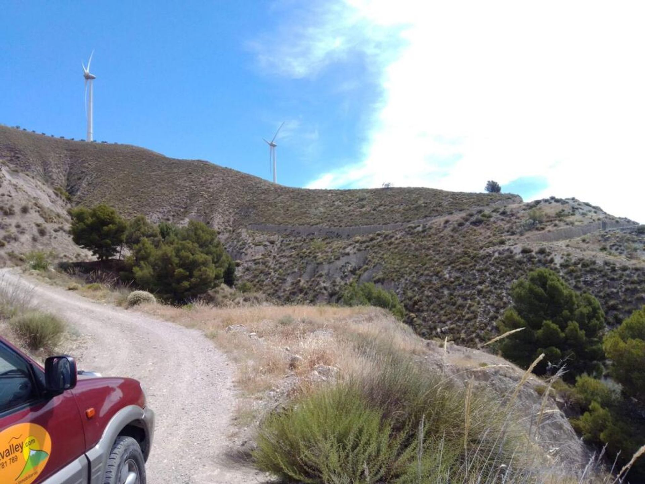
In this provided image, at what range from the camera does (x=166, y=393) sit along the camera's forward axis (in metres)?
7.08

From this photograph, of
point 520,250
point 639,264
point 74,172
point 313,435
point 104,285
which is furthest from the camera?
point 74,172

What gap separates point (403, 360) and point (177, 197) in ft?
208

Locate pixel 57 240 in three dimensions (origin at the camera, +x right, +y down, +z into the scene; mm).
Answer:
(-21438, -122, 36844)

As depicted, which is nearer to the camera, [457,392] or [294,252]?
[457,392]

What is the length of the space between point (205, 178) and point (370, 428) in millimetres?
69518

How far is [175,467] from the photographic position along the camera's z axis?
455 centimetres

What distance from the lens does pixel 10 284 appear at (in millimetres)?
11609

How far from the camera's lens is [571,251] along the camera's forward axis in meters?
33.8

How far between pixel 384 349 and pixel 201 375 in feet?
11.5

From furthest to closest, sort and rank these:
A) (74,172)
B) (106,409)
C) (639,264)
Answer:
(74,172) > (639,264) > (106,409)

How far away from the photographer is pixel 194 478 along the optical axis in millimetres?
4273

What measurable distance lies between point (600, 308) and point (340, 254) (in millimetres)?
26057

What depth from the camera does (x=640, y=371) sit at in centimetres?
1423

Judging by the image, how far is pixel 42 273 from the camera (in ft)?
75.5

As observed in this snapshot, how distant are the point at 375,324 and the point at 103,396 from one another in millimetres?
10795

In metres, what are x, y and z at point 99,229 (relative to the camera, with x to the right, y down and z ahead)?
(-17.47, -0.96, 35.69)

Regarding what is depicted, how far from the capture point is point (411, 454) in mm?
3379

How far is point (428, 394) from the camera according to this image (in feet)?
13.1

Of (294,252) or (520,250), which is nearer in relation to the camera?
(520,250)

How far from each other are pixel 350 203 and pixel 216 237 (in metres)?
23.7

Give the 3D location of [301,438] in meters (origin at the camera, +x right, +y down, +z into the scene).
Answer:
(-0.17, 1.58, 3.66)

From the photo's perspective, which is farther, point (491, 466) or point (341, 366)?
point (341, 366)
